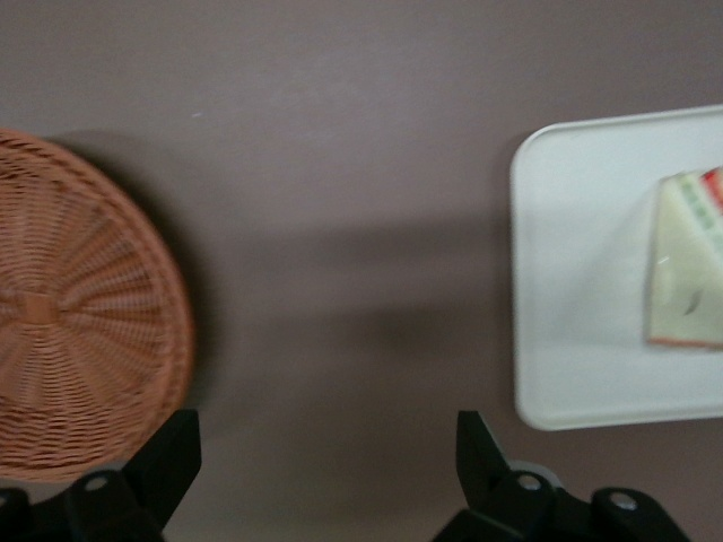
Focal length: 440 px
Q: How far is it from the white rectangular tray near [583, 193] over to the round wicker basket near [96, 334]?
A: Roughly 424 millimetres.
